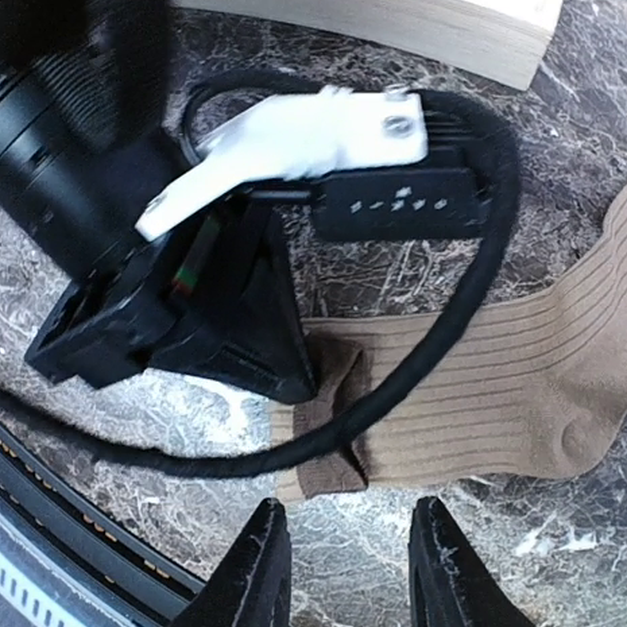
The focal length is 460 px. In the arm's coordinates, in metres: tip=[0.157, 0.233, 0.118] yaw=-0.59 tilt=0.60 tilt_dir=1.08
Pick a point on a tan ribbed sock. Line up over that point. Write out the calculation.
Tan ribbed sock: pixel (530, 397)
Going straight down, the gripper lands at: (365, 459)
Gap right in the picture: about 0.074 m
Gap up in the picture: about 0.026 m
Picture right, in the arm's axes = (cos(yaw), sin(yaw)) = (cos(-0.59), sin(-0.59)) = (0.831, -0.556)
Picture up, in the arm's axes = (-sin(yaw), cos(yaw)) = (0.556, 0.831)
Move = gap right * picture right + gap up * picture up = 0.074 * (0.831, -0.556) + 0.026 * (0.556, 0.831) = (0.076, -0.020) m
Goal = tip + move = (0.157, 0.233) + (0.076, -0.020) = (0.233, 0.213) m
Length of the move = sqrt(0.076^2 + (-0.020)^2) = 0.079 m
Already lined up (within 0.02 m)? 0.079 >= 0.02, so no
